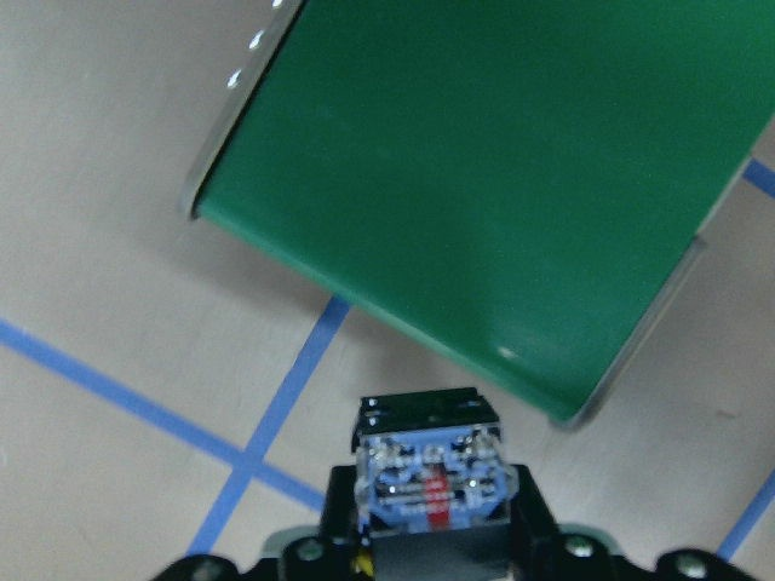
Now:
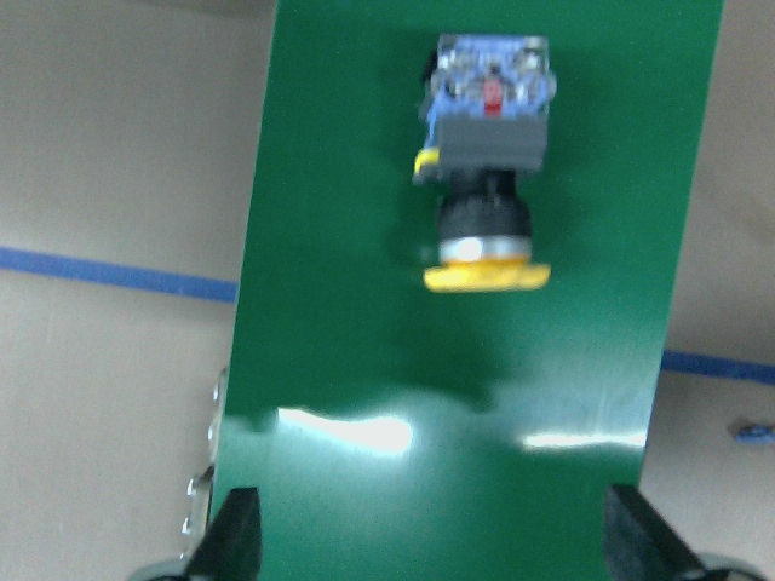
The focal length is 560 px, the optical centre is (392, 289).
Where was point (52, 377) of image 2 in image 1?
out of view
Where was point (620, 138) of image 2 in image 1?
out of view
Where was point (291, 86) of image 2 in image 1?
out of view
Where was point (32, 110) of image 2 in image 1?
out of view
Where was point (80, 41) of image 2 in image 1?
out of view
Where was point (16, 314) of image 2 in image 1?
out of view
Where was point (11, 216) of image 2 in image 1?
out of view
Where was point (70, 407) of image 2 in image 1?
out of view
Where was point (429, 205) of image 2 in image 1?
out of view
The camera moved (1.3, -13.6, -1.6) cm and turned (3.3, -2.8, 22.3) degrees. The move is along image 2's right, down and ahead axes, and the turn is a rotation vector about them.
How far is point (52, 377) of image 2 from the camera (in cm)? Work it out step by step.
Match in image 1: out of view, so can't triangulate
Depth by eye ≈ 26.0 cm
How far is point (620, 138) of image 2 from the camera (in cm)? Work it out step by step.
Match in image 1: out of view, so can't triangulate
Depth by eye ≈ 19.2 cm
